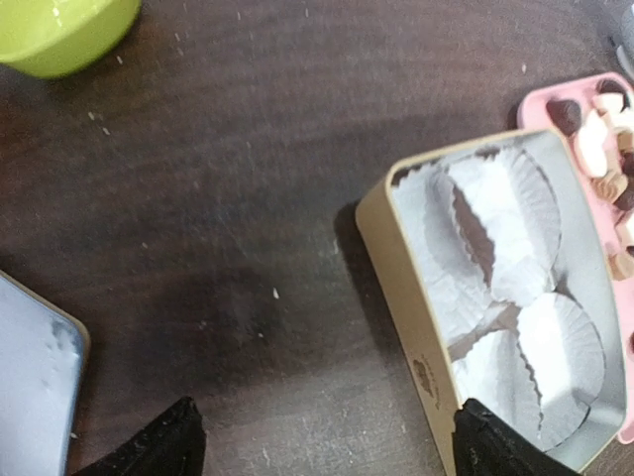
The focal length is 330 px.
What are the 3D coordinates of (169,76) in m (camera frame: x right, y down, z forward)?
(-0.092, -0.101, 0.165)

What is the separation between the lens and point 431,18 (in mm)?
200

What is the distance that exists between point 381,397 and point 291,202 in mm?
110

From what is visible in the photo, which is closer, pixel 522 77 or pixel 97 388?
pixel 97 388

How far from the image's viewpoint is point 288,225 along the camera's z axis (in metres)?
0.17

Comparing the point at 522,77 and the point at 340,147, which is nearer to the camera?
the point at 340,147

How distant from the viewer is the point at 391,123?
181 millimetres

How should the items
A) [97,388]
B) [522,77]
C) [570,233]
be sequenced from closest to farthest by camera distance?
[97,388] < [570,233] < [522,77]

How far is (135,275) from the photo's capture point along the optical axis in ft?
0.49

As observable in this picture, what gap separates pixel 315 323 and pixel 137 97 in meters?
0.16

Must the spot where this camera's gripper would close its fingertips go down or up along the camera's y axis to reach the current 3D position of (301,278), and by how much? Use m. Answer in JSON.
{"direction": "up", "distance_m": 0.038}

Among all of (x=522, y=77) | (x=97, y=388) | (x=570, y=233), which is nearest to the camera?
(x=97, y=388)

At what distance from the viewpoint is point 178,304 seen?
0.497 ft

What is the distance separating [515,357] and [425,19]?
9.31 inches

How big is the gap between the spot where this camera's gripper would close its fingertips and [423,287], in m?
0.06

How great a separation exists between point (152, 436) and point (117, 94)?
0.18m

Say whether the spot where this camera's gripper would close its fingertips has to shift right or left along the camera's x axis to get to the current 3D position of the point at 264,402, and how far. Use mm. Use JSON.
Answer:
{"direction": "left", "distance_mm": 31}

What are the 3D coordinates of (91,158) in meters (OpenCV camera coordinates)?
(-0.132, -0.051, 0.152)

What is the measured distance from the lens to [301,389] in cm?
15.5

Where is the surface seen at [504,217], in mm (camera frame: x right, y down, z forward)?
(106, -18, 179)

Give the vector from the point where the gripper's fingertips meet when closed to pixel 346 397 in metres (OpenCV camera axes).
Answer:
(0.009, 0.023, 0.065)

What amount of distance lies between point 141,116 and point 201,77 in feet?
0.14

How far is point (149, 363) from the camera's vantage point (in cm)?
14.5

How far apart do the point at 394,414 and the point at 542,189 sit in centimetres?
15.2

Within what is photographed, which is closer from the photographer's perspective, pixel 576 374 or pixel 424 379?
pixel 424 379

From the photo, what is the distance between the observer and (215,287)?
15.5 cm

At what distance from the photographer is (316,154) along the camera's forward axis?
0.563 ft
